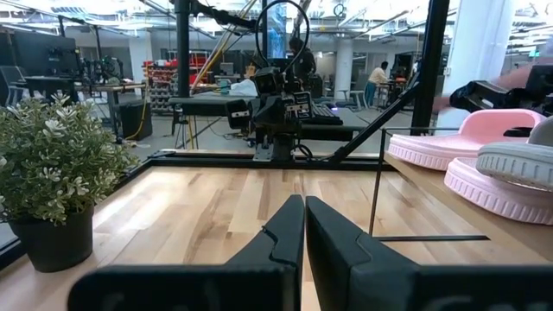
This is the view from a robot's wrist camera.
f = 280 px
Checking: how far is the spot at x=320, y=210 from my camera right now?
89 millimetres, roughly.

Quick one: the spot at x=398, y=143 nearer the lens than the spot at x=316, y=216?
Nope

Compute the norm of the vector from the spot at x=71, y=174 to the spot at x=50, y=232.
Estimated: 82 millimetres.

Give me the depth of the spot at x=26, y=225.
Estimated at 323 millimetres.

